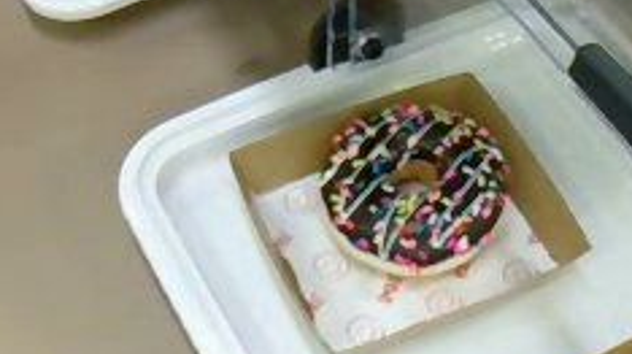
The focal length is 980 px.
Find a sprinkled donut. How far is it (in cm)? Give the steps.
Location: (414, 179)
Edge pixels: (322, 189), (506, 189)
Size in pixels = 506 - 322 = 184 px
True size ≈ 9.0 cm
Distance from the camera = focal length × true size / size in pixels = 980 × 9.0 / 184 = 47.9 cm
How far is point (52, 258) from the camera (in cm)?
48.9
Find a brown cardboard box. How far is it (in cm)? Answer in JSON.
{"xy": [295, 152], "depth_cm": 49.9}
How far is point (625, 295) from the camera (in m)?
0.495
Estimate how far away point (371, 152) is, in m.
0.484
